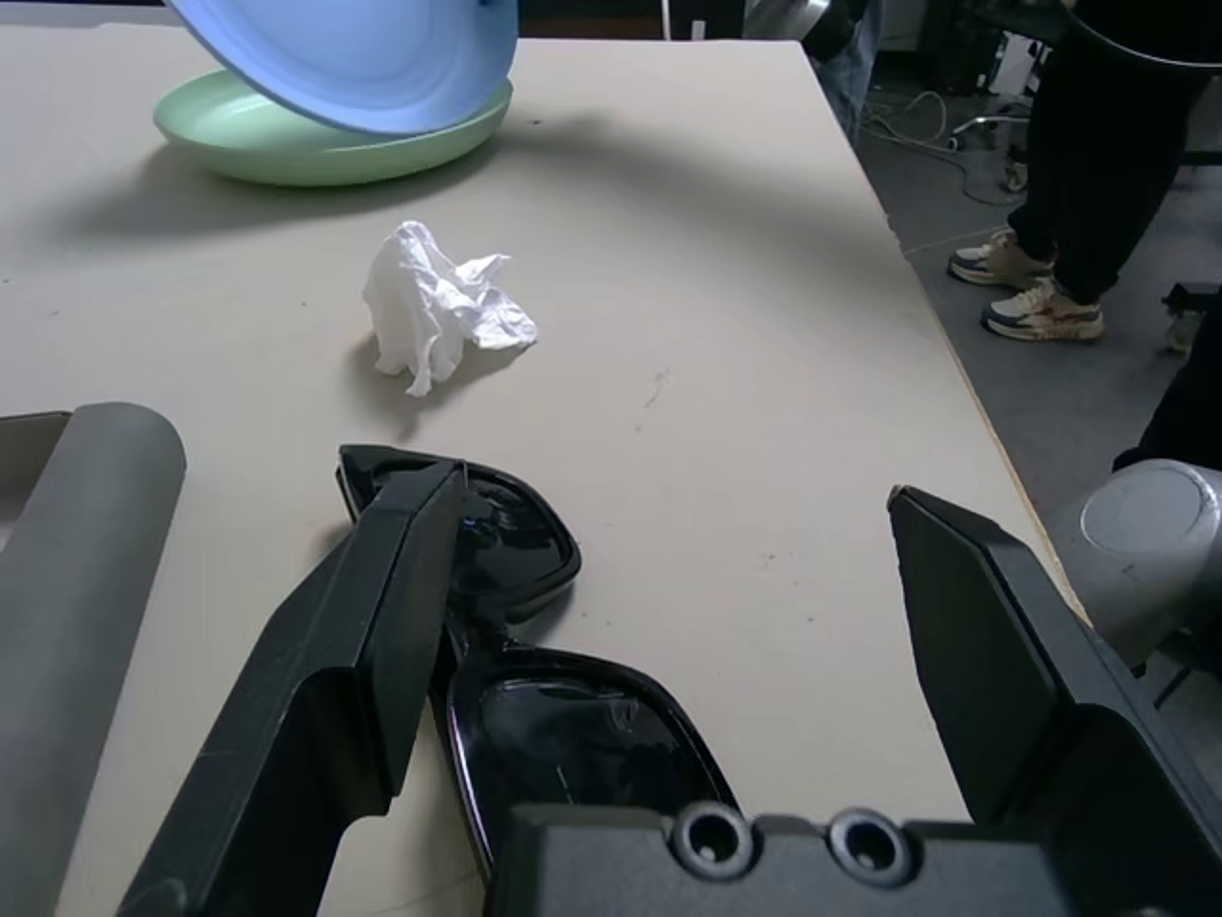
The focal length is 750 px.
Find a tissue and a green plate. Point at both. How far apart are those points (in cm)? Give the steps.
Tissue: pixel (430, 304), depth ≈ 24.1 cm
Green plate: pixel (287, 157), depth ≈ 36.3 cm
Difference across the image ≈ 14.0 cm
Depth difference = 36.3 − 24.1 = 12.2 cm
Distance = √(difference across the image² + depth difference²) = √(14.0² + 12.2²) = 18.6 cm
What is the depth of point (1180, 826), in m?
0.07
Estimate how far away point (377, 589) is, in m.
0.09
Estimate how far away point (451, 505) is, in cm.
12.1
